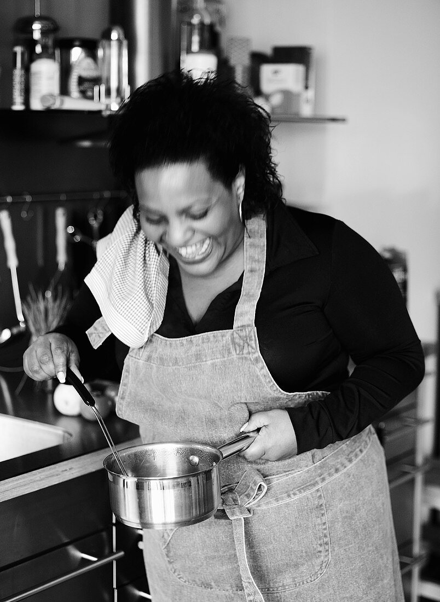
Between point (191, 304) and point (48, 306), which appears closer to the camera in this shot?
point (191, 304)

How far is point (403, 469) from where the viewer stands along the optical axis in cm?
228

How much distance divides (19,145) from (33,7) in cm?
32

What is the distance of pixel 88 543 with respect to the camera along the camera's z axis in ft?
4.67

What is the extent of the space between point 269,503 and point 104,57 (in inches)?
43.5

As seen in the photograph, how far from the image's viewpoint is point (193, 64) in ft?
6.39

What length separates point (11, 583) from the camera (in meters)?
1.29

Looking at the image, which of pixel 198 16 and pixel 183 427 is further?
pixel 198 16

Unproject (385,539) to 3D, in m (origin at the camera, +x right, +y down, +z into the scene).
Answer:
(0.28, 0.40, 1.29)

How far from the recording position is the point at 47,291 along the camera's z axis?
1.97 metres

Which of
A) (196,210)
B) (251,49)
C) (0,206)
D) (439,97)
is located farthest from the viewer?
(439,97)

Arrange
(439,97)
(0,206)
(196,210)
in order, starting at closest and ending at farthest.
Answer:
(196,210) → (0,206) → (439,97)

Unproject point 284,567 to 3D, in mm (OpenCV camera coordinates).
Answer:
(103, 425, 1234)

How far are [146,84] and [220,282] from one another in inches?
13.2

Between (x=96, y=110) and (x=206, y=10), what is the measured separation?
1.75 ft

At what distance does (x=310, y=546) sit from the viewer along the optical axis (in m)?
1.23

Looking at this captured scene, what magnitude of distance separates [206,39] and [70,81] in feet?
1.47

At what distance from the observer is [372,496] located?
128 centimetres

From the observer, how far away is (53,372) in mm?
1231

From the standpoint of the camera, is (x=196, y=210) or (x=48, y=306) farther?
(x=48, y=306)

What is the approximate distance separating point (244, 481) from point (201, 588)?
0.21 metres

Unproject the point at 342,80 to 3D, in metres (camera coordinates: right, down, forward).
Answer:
(0.36, -0.66, 2.31)

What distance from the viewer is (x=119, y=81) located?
70.5 inches
